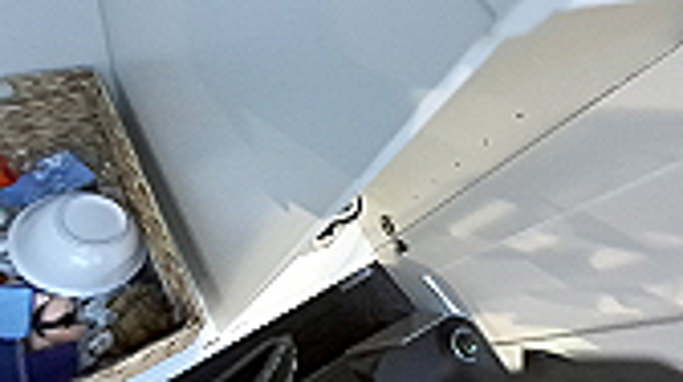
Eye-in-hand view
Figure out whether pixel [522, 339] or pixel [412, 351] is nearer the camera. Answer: Pixel [412, 351].
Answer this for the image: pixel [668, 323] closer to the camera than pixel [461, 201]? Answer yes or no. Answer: Yes.
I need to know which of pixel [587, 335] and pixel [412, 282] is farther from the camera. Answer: Pixel [412, 282].
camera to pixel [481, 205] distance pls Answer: 60.2 centimetres.
